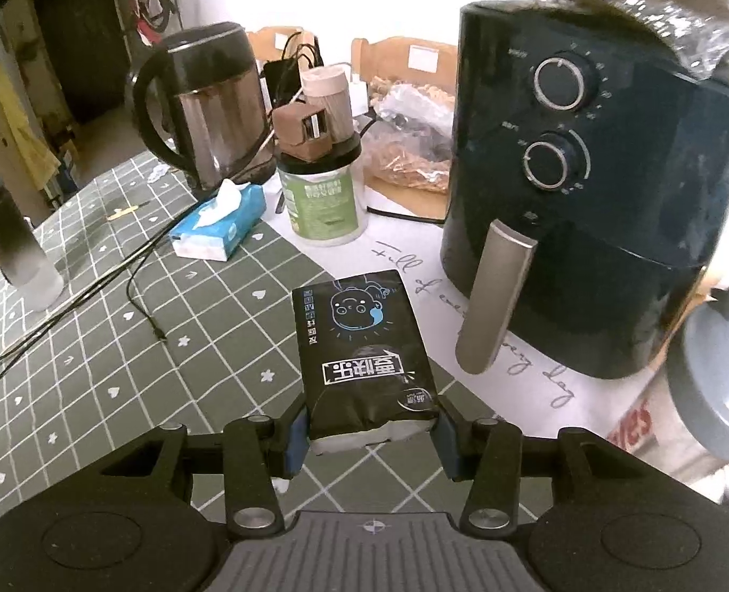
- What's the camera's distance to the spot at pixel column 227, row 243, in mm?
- 464 mm
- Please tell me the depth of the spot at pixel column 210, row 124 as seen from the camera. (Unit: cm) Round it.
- 50 cm
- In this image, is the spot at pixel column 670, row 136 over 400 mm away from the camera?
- nope
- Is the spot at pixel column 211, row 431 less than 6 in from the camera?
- nope
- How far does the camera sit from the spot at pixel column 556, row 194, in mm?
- 228 mm
